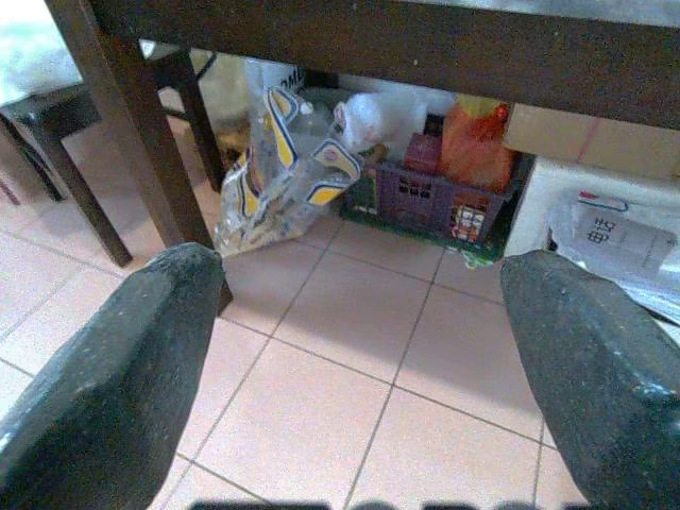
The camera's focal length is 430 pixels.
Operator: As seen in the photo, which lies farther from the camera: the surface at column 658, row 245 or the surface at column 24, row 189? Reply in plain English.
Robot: The surface at column 24, row 189, by depth.
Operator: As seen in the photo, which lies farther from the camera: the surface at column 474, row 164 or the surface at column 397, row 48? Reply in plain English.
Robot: The surface at column 474, row 164, by depth.
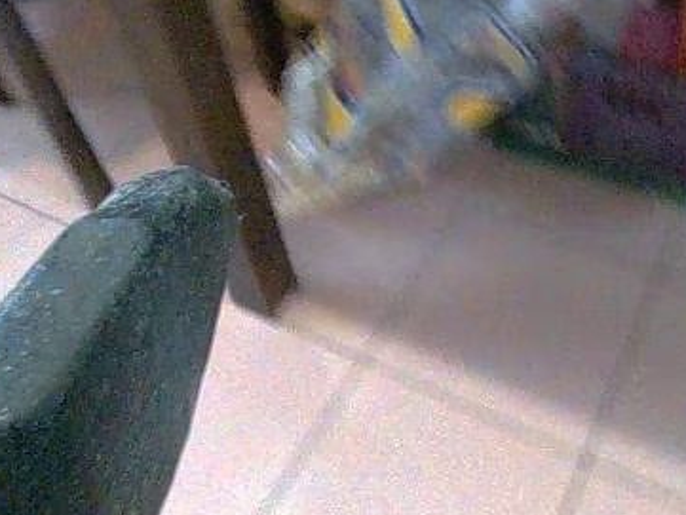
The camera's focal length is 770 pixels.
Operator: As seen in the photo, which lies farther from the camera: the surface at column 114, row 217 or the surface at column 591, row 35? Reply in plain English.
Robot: The surface at column 591, row 35, by depth.
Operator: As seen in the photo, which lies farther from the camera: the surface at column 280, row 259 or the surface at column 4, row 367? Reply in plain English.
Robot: The surface at column 280, row 259, by depth.
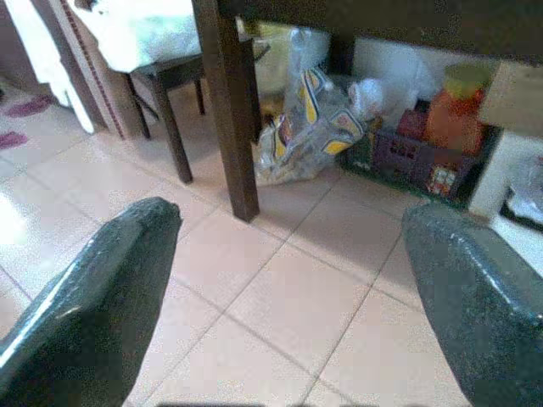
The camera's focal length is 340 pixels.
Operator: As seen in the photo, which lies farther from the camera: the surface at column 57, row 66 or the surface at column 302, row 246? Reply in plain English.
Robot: The surface at column 57, row 66, by depth.
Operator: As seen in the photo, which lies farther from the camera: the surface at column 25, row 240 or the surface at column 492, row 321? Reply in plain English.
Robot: The surface at column 25, row 240, by depth.
